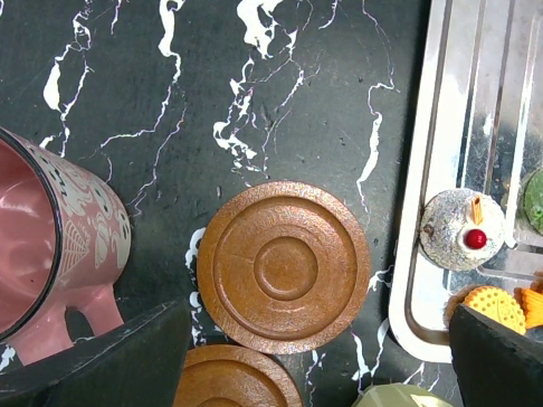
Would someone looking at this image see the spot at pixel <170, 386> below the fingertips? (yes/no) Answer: Yes
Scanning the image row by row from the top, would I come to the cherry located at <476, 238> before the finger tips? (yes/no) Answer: Yes
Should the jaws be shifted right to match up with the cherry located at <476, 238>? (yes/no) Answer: Yes
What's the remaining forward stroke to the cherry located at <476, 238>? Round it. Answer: ~10 cm
